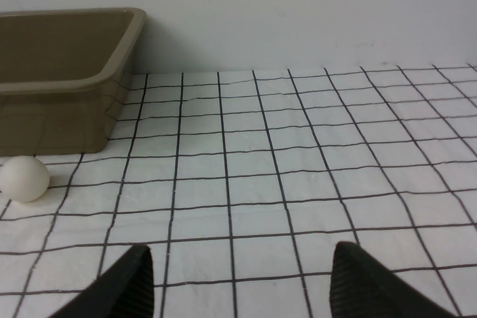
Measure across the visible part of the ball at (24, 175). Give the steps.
True size ≈ 4.0 cm
Edge pixels: (24, 155), (24, 203)
Apparent size = 203 - 155 = 48 px
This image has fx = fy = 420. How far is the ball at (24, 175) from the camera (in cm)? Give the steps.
Depth = focal length * true size / apparent size = 420 * 4.0 / 48 = 35.0 cm
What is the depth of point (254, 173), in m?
0.39
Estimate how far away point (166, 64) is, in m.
0.58
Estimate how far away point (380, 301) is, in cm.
8.5
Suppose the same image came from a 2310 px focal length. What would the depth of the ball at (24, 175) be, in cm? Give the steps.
Depth = focal length * true size / apparent size = 2310 * 4.0 / 48 = 192.5 cm
